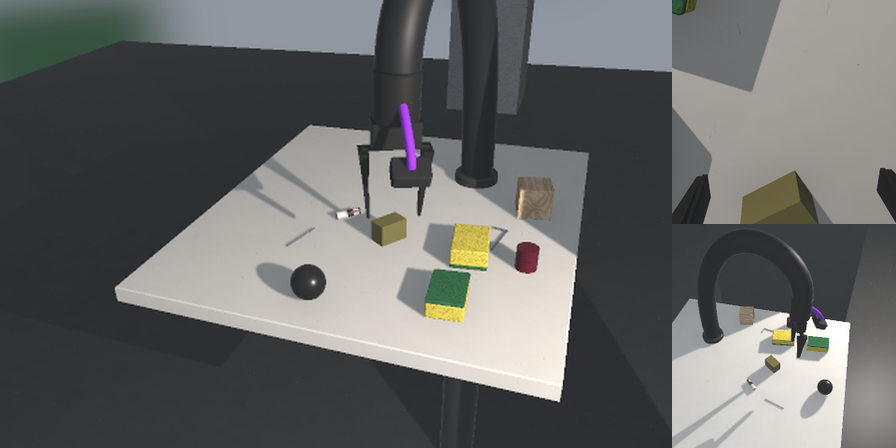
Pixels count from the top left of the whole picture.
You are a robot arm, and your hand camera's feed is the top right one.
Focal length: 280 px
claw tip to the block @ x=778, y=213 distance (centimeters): 9.2
